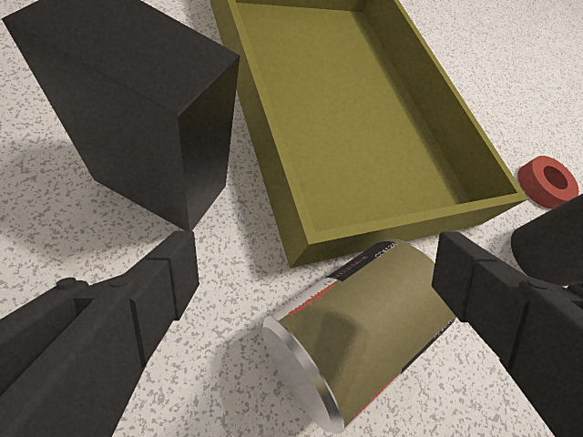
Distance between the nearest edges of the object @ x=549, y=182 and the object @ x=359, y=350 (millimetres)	233
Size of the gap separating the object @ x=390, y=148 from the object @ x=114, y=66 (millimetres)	34
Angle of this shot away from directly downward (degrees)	30
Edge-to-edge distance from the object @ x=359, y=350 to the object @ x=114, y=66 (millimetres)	86
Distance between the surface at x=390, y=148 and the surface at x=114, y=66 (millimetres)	264
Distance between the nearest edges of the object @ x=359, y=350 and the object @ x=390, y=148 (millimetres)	5
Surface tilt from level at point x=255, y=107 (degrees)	90
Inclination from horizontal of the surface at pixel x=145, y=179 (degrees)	90
